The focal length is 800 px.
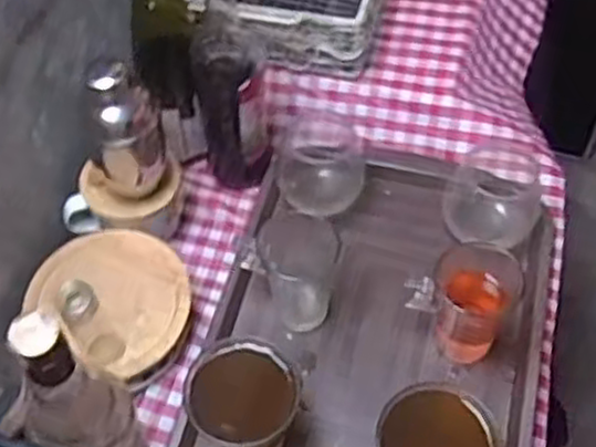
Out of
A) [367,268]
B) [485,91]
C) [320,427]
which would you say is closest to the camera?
[320,427]

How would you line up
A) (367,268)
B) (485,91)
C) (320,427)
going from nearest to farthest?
(320,427), (367,268), (485,91)

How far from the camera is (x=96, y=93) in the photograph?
2.186ft

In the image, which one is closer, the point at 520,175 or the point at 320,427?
the point at 320,427

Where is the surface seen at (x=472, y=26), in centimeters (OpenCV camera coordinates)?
(20.3, -22.9, 94.0)

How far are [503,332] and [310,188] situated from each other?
23.8 centimetres

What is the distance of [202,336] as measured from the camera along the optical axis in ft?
2.51

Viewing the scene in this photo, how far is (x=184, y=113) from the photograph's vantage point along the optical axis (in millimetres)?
816

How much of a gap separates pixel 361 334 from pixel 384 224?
0.13m

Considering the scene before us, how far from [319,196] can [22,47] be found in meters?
0.32

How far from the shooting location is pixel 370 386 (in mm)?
735

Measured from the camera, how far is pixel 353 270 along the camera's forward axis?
2.646 feet

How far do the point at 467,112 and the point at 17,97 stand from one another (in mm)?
465

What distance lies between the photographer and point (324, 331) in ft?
2.53

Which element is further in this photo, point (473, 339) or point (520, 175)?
point (520, 175)

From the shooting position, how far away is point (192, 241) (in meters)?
0.83

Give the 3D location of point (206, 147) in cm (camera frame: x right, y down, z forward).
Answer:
(-9.9, -8.2, 86.7)

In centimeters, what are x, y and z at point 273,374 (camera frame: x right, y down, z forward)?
(-1.9, 12.0, 63.7)

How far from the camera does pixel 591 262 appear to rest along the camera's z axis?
5.164 ft

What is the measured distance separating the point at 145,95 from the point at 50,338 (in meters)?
0.30

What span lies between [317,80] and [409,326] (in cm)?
29.5

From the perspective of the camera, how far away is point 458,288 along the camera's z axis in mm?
740

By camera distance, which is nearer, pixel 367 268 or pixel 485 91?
pixel 367 268
